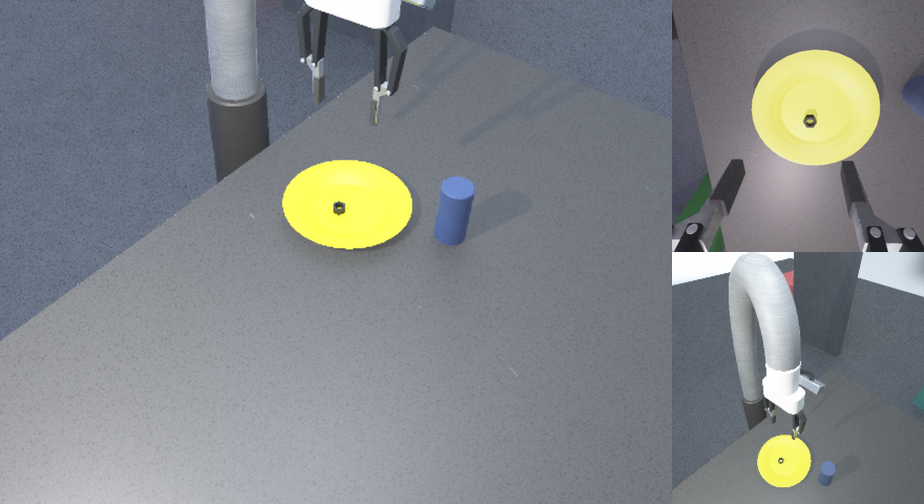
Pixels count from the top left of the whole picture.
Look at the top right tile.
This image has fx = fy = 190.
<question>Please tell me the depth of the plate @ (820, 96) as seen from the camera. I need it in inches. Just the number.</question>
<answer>9.5</answer>
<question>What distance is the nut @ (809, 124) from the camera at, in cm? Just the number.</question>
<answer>25.7</answer>
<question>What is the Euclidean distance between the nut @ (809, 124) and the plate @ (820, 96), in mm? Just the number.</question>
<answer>41</answer>
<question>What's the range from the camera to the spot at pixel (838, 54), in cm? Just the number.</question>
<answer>20.2</answer>
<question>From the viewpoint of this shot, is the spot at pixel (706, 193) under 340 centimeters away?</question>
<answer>Yes.</answer>
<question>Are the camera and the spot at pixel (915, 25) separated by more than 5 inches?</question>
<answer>Yes.</answer>
